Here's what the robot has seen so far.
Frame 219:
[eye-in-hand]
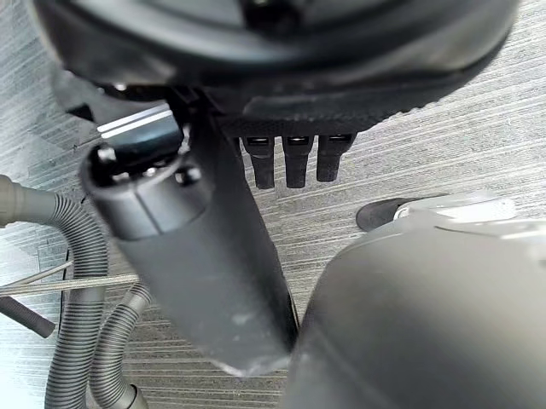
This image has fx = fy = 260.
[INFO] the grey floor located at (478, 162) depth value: 522 mm.
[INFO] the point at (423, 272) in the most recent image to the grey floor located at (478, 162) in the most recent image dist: 547 mm.
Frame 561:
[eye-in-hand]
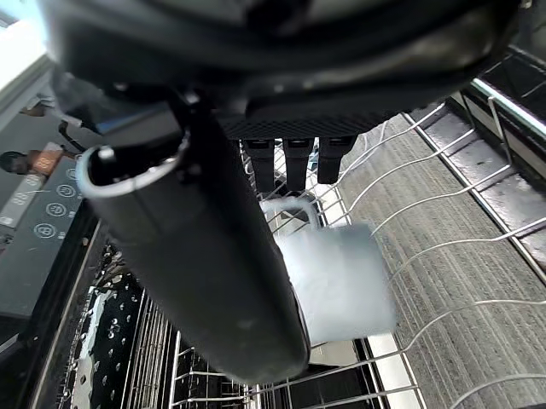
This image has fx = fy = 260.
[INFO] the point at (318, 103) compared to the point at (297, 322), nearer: The point at (318, 103).
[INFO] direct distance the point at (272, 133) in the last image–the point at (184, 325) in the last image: 59 mm.
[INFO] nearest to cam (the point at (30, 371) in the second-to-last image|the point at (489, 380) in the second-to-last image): The point at (489, 380) in the second-to-last image.
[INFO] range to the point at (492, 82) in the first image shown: 515 mm.
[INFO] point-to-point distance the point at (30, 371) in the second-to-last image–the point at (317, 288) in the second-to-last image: 1284 mm.
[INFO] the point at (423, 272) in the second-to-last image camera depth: 116 mm.
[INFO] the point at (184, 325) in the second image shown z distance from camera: 63 mm.
